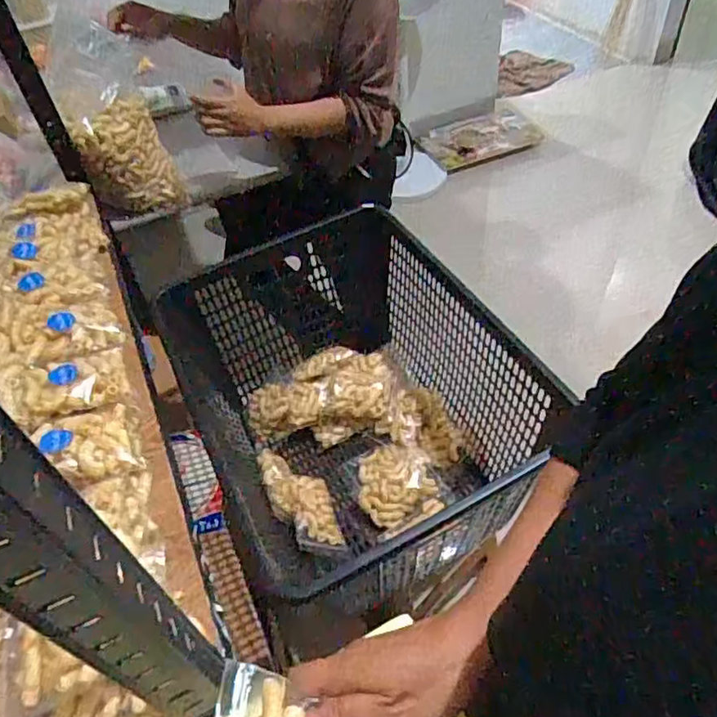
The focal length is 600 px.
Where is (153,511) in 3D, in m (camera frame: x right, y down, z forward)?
(-0.199, 0.148, 0.591)

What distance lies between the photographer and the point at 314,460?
101.7cm

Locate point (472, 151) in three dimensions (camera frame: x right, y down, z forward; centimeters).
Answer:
(41.0, -74.1, 213.7)

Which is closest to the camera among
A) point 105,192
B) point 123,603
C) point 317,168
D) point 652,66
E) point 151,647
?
point 123,603

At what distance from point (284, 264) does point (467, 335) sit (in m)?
0.321

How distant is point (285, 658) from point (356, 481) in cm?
28.1

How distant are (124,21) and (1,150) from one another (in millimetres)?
328

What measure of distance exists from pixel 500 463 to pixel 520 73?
222.0cm

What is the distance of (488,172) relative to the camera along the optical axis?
2122 mm

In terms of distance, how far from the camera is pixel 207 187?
3.563 ft

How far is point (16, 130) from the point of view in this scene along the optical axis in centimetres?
123.3

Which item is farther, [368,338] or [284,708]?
[368,338]

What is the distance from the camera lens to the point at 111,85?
3.046ft

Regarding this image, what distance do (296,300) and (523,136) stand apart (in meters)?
1.548

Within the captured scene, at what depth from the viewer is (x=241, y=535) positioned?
0.916 meters

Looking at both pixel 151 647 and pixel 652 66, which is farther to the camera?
pixel 652 66

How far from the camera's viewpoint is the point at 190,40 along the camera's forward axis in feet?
3.692

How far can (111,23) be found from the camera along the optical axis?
110.5cm

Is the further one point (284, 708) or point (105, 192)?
point (105, 192)

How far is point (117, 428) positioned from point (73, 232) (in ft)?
1.297

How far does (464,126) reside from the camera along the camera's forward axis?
2.163m

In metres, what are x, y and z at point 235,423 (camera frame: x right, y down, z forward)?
(-0.208, 0.109, 1.022)

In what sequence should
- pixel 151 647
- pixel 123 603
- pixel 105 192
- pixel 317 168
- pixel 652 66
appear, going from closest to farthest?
pixel 123 603
pixel 151 647
pixel 105 192
pixel 317 168
pixel 652 66
